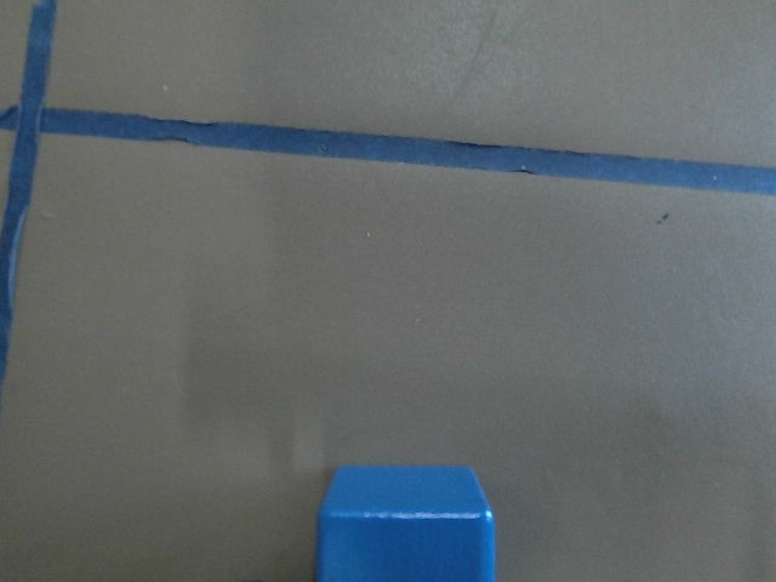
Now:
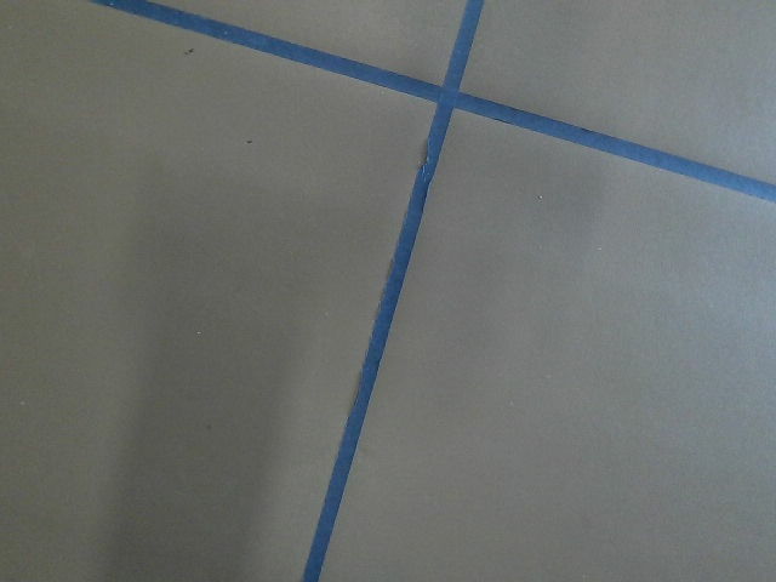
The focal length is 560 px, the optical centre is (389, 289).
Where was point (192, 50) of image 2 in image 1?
[661, 215]
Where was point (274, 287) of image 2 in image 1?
out of view
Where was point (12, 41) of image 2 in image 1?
[374, 257]
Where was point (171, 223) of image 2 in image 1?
[684, 503]
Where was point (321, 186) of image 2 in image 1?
out of view
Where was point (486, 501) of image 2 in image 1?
out of view
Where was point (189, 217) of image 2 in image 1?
[711, 487]
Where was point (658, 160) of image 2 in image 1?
out of view
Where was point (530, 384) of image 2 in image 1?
out of view
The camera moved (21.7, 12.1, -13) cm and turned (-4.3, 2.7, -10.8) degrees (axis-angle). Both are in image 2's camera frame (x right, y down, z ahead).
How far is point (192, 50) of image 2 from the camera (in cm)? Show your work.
In image 1: (661, 215)
Lens distortion: small
Corrected for the turn = (661, 215) rotated by (4.3, -2.7, 10.8) degrees = (644, 224)
Shift in x = 644 - 192 = 452 px
Pixels from centre = 644 - 389 = 255 px
Depth = (focal length * move right - pixels from centre * move ahead) / shift = (560 * 21.7 - 255 * (-13)) / 452 = (12152 - (-3315)) / 452 = 15467 / 452 = 34.2 cm
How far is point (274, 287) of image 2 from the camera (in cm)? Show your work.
In image 1: out of view, so can't triangulate
Depth by eye ≈ 34.9 cm
